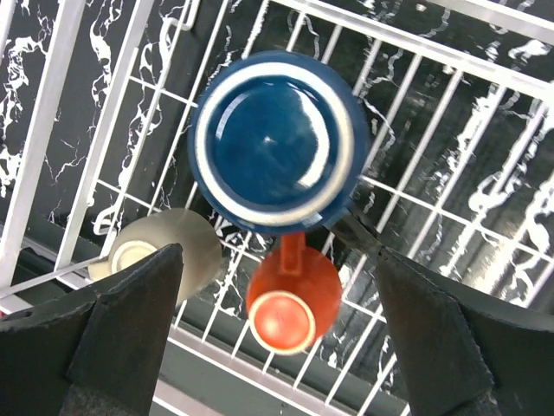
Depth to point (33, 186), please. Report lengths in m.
It's roughly 0.215 meters from the lens.

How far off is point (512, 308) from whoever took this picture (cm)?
About 8.0 centimeters from the camera.

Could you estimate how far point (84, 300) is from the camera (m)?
The depth is 0.087 meters.

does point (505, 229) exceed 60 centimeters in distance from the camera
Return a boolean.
False

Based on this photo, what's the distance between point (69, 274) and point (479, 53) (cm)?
They're about 36.3 centimeters apart.

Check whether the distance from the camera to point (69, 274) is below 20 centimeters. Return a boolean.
False

